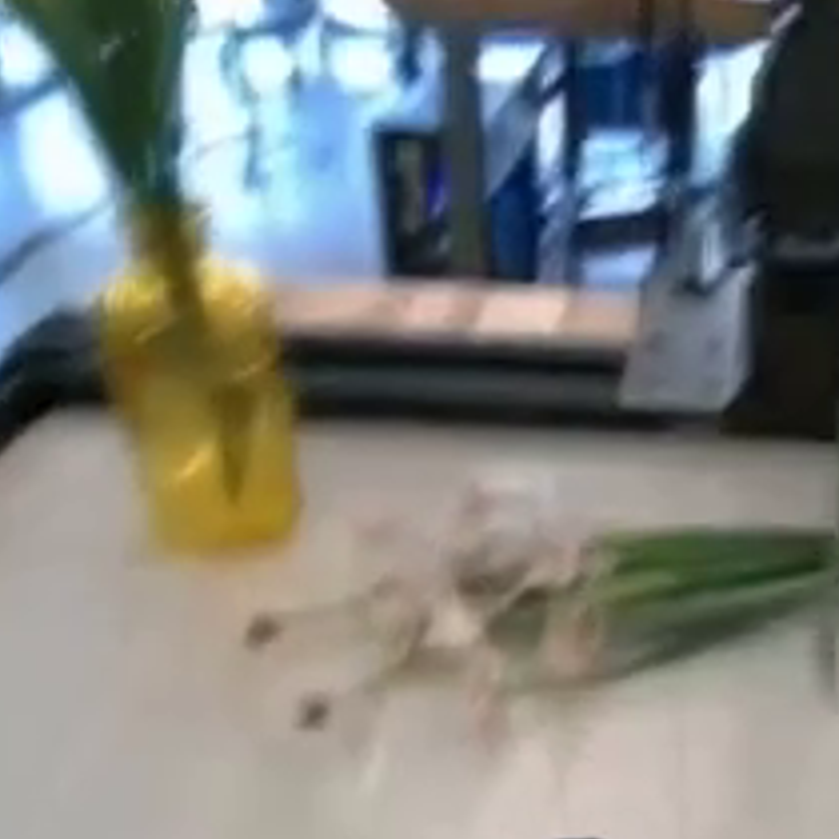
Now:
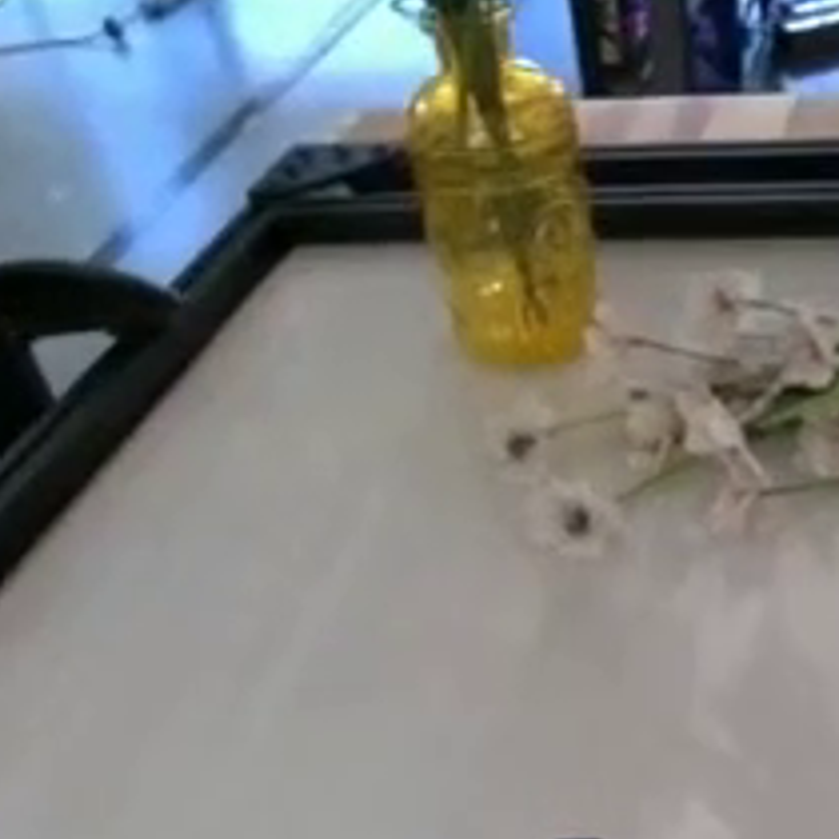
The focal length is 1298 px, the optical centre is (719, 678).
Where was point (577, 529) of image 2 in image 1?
[313, 719]
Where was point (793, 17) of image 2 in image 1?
[589, 205]
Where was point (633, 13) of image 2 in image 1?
[435, 188]
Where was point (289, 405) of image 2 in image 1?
[23, 575]
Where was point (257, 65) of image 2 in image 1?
[51, 196]
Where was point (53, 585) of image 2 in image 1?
out of view
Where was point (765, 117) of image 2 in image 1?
[537, 313]
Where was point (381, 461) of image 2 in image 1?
[116, 639]
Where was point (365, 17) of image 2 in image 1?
hidden
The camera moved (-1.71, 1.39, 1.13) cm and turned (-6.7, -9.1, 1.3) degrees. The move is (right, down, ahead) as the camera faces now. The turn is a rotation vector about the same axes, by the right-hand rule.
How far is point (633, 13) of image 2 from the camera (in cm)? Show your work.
Same point in image 1: (435, 188)
Lens distortion: small
Corrected for the turn = (435, 188) rotated by (6.7, 9.1, -1.3) degrees = (623, 24)
Shift in y = 24 - 13 = 11 px
Pixels from centre = 24 - 678 = -654 px
Depth = (focal length × move down - pixels from centre × move ahead) / shift = (1298 × 1.39 - (-654) × 1.13) / 11 = (1804.22 - (-739.02)) / 11 = 2543.24 / 11 = 231.2 cm
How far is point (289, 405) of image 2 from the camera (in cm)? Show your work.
Same point in image 1: (23, 575)
Lens distortion: small
Corrected for the turn = (23, 575) rotated by (6.7, 9.1, -1.3) degrees = (258, 445)
Shift in y = 445 - 405 = 40 px
Pixels from centre = 445 - 678 = -233 px
Depth = (focal length × move down - pixels from centre × move ahead) / shift = (1298 × 1.39 - (-233) × 1.13) / 40 = (1804.22 - (-263.29)) / 40 = 2067.51 / 40 = 51.7 cm
